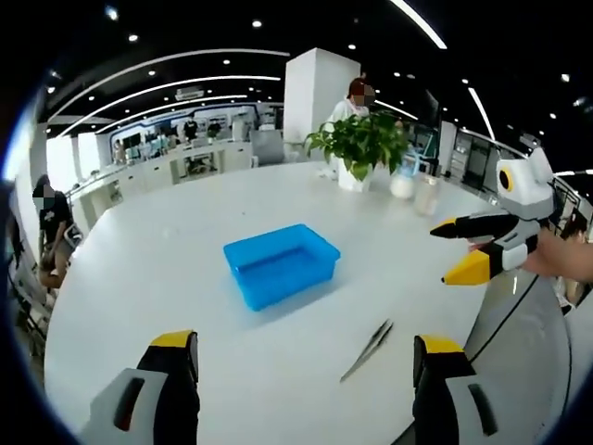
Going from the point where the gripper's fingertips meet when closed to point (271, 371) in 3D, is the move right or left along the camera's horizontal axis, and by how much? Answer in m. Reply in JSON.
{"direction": "left", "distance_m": 0.047}

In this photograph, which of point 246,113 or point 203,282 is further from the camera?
point 246,113

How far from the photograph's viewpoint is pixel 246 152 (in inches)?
88.77

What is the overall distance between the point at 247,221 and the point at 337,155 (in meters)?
0.397

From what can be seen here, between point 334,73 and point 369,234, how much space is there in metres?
3.159

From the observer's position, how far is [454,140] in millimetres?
4202

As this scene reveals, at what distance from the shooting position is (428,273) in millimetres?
360

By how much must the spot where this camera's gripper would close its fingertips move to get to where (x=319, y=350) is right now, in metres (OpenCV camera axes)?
(0.012, 0.089, 0.112)

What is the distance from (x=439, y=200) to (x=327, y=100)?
260.4cm

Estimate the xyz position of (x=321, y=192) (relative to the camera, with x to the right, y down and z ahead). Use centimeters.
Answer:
(5.6, -17.7, 72.2)

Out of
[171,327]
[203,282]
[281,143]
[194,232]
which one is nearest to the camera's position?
[171,327]

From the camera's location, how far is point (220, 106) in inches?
155.33

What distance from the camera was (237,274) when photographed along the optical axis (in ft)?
0.887

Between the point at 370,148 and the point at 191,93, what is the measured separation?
501.6 centimetres

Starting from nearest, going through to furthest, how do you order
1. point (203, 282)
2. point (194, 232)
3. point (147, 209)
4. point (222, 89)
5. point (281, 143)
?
point (203, 282), point (194, 232), point (147, 209), point (281, 143), point (222, 89)

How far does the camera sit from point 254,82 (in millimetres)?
3947

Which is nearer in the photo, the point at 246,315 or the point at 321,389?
the point at 321,389

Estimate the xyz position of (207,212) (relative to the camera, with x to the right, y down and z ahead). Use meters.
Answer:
(-0.312, -0.083, 0.550)

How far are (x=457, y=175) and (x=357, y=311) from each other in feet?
22.462

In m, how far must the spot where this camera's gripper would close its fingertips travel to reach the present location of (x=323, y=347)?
0.146

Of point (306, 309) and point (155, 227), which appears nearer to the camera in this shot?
point (306, 309)

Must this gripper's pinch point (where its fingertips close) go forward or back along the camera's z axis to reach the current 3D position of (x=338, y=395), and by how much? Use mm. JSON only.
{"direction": "forward", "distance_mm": 59}

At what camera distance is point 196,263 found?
355 mm

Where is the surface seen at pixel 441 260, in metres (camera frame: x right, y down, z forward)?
(0.330, 0.051, 0.398)

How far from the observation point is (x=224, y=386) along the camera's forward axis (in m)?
0.172

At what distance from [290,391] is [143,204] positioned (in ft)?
2.908

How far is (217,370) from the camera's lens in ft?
0.618
